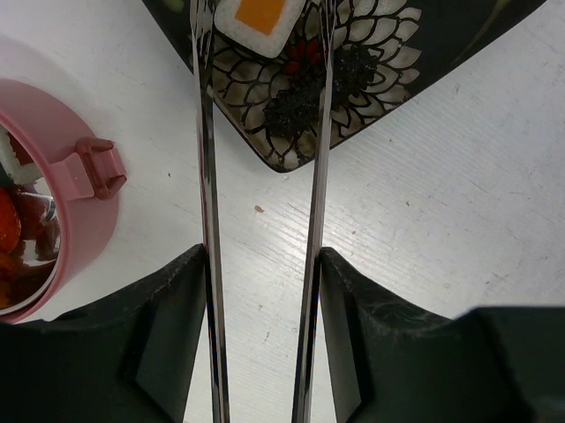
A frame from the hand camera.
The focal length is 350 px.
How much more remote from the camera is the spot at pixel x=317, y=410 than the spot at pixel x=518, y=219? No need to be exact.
56 millimetres
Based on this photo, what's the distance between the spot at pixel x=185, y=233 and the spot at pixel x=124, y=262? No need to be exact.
54 millimetres
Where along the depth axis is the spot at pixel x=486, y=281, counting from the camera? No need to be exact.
268 millimetres
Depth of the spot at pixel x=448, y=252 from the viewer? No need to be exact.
260 millimetres
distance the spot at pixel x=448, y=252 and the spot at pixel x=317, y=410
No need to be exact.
180 millimetres
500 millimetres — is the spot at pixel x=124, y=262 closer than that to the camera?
yes
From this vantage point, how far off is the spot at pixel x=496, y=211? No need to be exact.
250 millimetres
